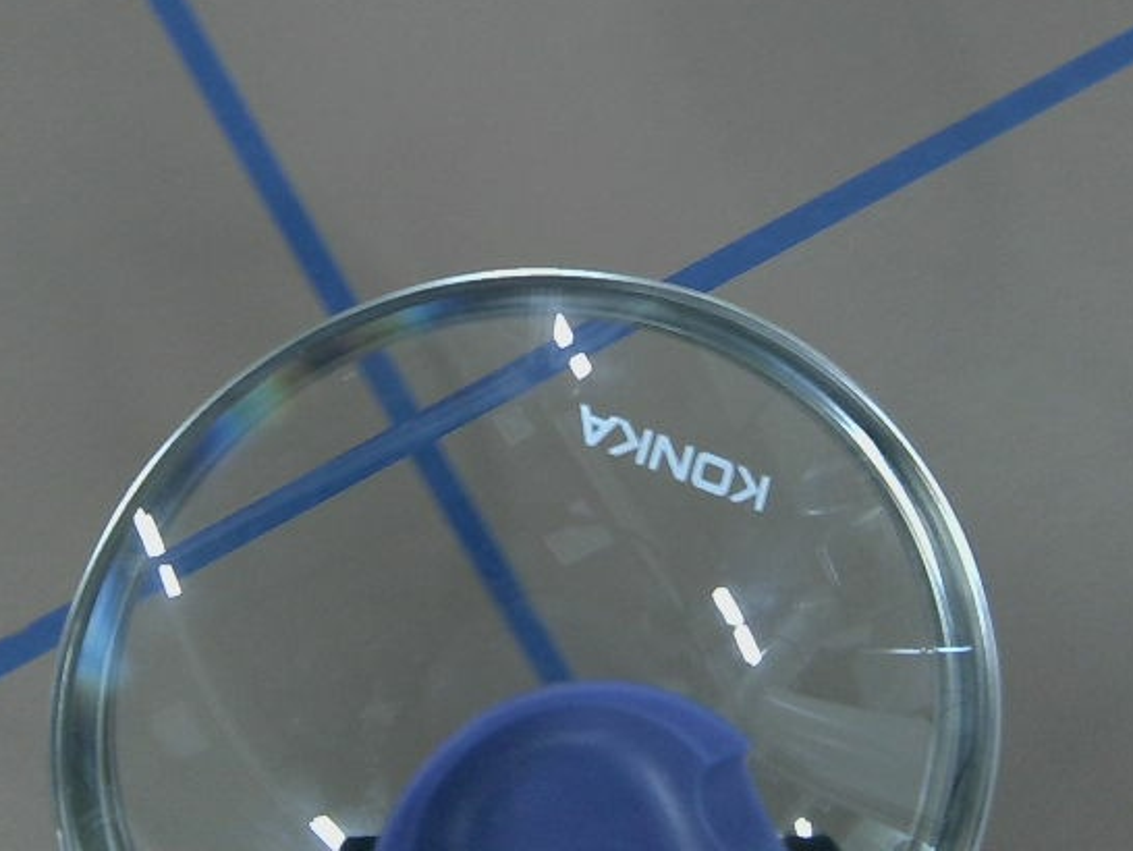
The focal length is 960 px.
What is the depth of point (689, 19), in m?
0.29
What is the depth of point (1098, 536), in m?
0.31
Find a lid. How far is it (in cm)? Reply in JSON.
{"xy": [499, 488], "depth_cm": 29.0}
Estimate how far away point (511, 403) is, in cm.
29.0
